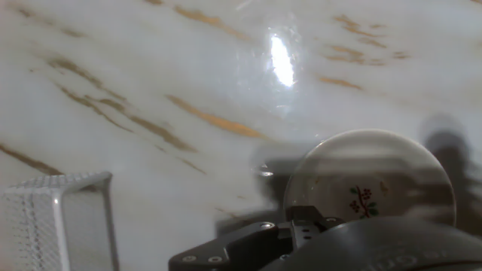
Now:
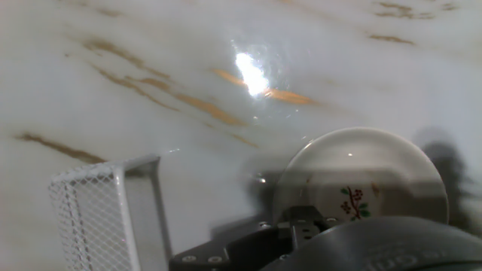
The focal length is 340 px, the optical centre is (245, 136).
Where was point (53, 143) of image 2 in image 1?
[14, 152]
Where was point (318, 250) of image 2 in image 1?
on the gripper
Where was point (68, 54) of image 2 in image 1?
[32, 70]
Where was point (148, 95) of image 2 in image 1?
[105, 115]
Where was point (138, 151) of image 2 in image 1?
[93, 167]
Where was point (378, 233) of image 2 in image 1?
on the gripper
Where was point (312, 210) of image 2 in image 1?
on the gripper
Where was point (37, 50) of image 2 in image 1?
[4, 63]
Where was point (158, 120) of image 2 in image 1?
[113, 139]
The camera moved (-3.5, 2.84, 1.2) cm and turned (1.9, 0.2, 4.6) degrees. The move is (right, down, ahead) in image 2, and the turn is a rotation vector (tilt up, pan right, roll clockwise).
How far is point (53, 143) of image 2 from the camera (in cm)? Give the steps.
Same point in image 1: (14, 152)
Lens distortion: small
Corrected for the turn = (14, 152) rotated by (-1.9, -0.2, -4.6) degrees = (14, 182)
Disparity in x = 14 - 53 = -39 px
Pixels from centre = 14 - 245 = -231 px
Depth = (focal length * move right - pixels from centre * move ahead) / disparity = (340 * (-3.5) - (-231) * 1.2) / (-39) = (-1190 - (-277.2)) / (-39) = -912.8 / (-39) = 23.4 cm
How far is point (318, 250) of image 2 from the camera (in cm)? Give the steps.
Same point in image 1: it moves with the camera, so can't triangulate
Estimated depth ~ 8.9 cm
